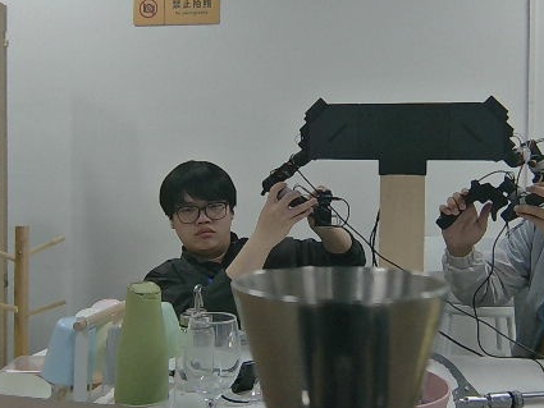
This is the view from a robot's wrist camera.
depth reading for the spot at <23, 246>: 1.11 meters
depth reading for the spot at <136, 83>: 2.69 meters
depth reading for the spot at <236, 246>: 1.65 meters
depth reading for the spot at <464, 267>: 1.36 meters
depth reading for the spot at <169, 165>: 2.67 meters
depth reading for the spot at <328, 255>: 1.53 meters
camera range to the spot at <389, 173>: 1.24 meters
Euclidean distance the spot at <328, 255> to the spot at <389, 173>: 0.37 meters
